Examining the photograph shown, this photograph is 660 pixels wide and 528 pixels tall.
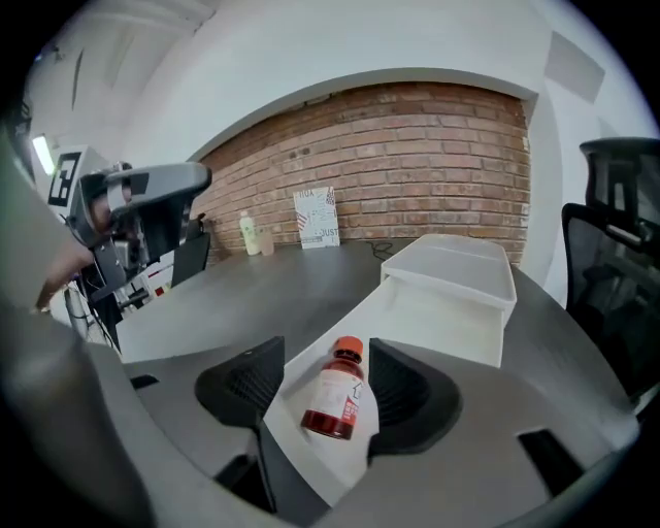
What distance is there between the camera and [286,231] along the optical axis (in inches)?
33.44

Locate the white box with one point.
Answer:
[444,310]

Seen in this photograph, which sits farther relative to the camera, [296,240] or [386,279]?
[296,240]

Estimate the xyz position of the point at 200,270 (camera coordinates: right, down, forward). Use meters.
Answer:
(-0.810, 0.051, 0.830)

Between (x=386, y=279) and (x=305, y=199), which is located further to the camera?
(x=305, y=199)

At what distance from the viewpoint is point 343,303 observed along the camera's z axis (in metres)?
0.320

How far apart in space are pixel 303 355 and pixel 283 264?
45.4cm

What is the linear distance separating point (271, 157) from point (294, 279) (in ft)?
2.243

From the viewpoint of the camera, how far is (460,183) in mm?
489

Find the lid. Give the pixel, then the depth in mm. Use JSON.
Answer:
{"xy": [454, 267], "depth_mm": 201}

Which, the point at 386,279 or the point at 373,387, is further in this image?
the point at 386,279

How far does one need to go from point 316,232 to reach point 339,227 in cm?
13.3

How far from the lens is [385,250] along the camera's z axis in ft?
1.847

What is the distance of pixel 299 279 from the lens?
44.6 centimetres

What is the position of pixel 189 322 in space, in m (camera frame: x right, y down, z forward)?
(-0.354, 0.153, 0.306)

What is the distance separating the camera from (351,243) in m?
0.688

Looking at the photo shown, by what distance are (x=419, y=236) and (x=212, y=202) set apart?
4.397ft

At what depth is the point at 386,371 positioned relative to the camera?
0.072 meters

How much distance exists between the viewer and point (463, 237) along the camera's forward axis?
12.60 inches
